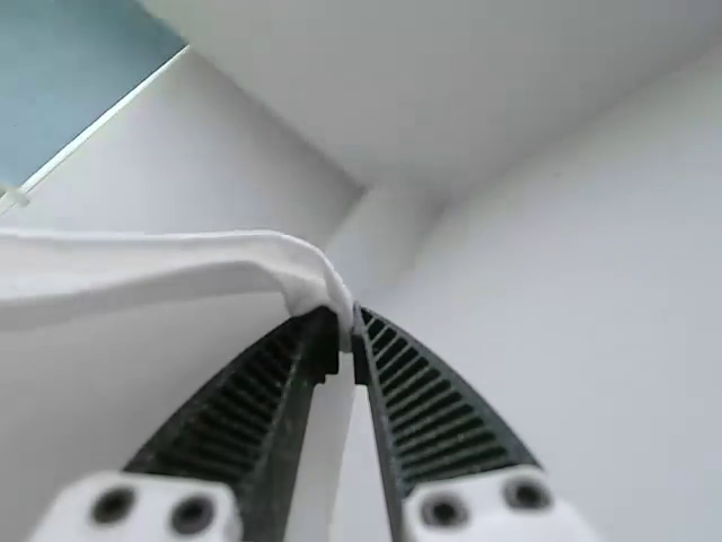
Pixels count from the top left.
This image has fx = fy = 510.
Of the two, point x=457, y=221 and point x=679, y=37, the one nearest the camera is point x=679, y=37.
In this image, the depth of point x=469, y=40 is roughly 71.7 cm.
The actual distance between point x=537, y=429 and point x=670, y=223 is close to 22.2 cm.
Looking at point x=465, y=435 and point x=537, y=429, what sits nearer the lens is point x=465, y=435.
Along the camera's viewing axis, point x=670, y=223 is 46.2 cm out.
The picture puts point x=281, y=353 at a depth of 11.6 cm.
In the real scene, point x=469, y=40 and point x=457, y=221 are separated by 32.7 cm, point to point.
